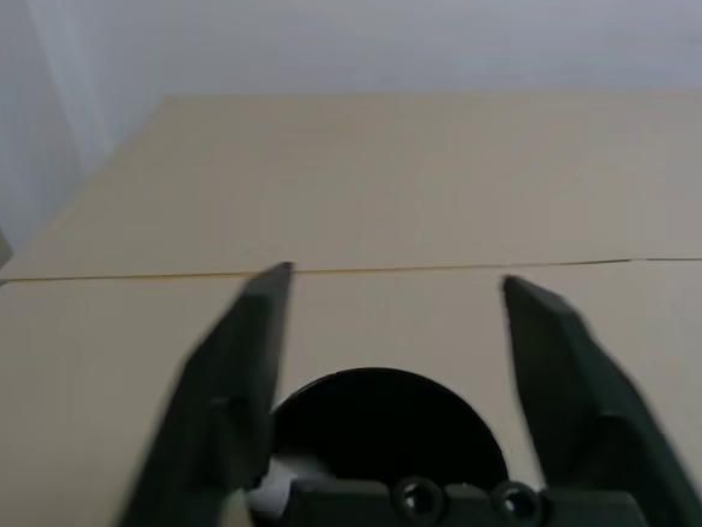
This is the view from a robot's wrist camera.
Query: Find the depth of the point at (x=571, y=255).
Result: Maybe 44 centimetres.
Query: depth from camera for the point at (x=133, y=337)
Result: 39 centimetres or so.
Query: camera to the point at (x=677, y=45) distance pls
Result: The point at (x=677, y=45) sits about 80 centimetres away.
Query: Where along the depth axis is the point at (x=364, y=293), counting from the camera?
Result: Roughly 42 centimetres.
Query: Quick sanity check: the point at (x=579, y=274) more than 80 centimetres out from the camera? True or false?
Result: False.
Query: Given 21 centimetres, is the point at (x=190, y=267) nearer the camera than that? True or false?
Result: False.
